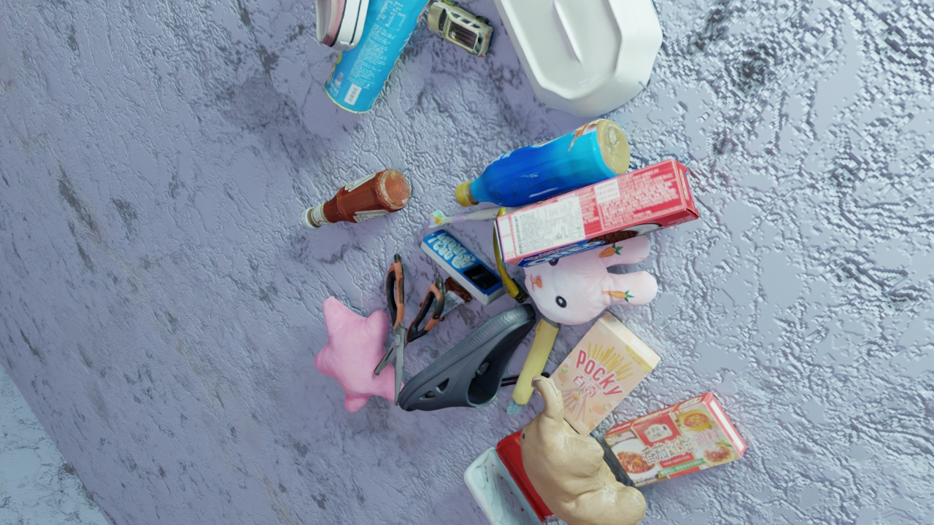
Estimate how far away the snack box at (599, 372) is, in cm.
82.4
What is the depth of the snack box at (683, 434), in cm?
78.9
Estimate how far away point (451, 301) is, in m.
0.91
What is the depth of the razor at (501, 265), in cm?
81.3
